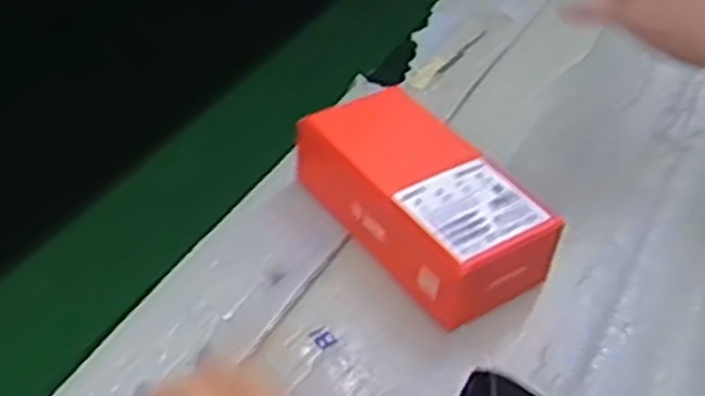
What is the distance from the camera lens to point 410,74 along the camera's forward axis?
0.828 m

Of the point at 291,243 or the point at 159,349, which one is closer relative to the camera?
the point at 159,349

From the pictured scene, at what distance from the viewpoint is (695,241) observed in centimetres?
69.0

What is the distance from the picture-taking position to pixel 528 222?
58.5cm

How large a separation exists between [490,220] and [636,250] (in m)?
0.143

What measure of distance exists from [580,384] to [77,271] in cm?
51.9

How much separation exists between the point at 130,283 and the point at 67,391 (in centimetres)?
37.9

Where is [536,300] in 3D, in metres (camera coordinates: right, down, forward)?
(0.124, 0.069, 0.604)

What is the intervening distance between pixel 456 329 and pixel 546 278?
76mm

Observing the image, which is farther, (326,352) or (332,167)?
(332,167)

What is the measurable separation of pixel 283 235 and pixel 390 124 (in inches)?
4.38

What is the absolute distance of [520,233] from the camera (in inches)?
22.74

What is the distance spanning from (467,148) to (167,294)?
23.5cm

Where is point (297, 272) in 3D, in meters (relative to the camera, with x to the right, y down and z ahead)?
(-0.038, 0.051, 0.611)

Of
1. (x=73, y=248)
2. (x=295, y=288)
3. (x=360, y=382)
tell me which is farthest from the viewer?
(x=73, y=248)

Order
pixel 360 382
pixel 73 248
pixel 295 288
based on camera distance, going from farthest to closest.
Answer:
pixel 73 248 → pixel 295 288 → pixel 360 382

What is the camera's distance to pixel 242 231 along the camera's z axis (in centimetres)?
62.6

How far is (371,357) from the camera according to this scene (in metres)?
0.563

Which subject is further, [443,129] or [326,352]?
[443,129]

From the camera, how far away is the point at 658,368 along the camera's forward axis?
57.7 centimetres

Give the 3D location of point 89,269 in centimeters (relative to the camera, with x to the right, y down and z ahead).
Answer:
(-26.3, 7.1, 88.4)

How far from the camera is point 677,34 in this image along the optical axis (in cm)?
73.6

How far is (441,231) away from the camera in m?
0.575
